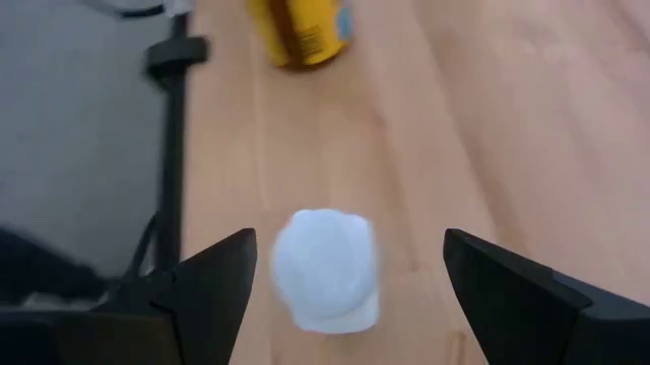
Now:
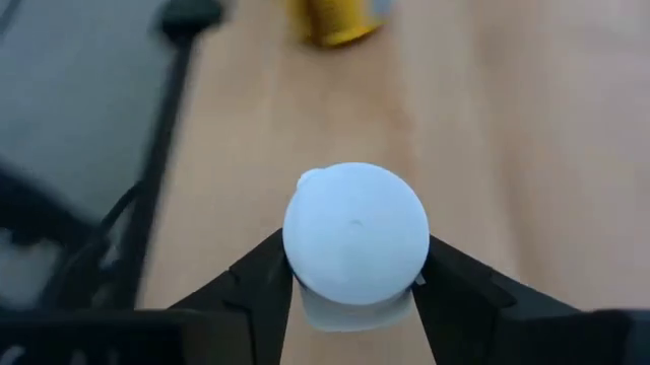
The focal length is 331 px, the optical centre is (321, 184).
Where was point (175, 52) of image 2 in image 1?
[166, 91]
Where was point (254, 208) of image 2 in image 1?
[265, 217]
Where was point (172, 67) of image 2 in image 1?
[166, 105]
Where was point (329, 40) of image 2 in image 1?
[305, 62]
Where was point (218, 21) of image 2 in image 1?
[203, 59]
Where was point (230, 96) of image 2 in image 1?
[224, 124]
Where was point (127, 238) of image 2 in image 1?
[155, 263]
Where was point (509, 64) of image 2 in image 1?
[459, 63]
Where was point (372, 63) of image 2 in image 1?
[345, 77]
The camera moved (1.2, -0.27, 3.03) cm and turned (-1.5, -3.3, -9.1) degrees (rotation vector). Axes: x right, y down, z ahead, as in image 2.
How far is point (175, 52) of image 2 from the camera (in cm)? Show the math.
In image 1: (166, 91)
Lens distortion: small
With the camera's turn undone = (166, 91) rotated by (1.5, 3.3, 9.1) degrees = (204, 62)
Parallax in x = 204 - 175 = 29 px
Pixels from centre = 204 - 321 = -117 px
Depth = (focal length * move right - pixels from centre * move ahead) / parallax = (331 * 1.2 - (-117) * 3.03) / 29 = (397.2 - (-354.51)) / 29 = 751.71 / 29 = 25.9 cm
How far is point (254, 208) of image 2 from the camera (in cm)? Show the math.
In image 1: (265, 217)
Lens distortion: small
With the camera's turn undone = (265, 217) rotated by (1.5, 3.3, 9.1) degrees = (281, 200)
Parallax in x = 281 - 254 = 27 px
Pixels from centre = 281 - 321 = -40 px
Depth = (focal length * move right - pixels from centre * move ahead) / parallax = (331 * 1.2 - (-40) * 3.03) / 27 = (397.2 - (-121.2)) / 27 = 518.4 / 27 = 19.2 cm
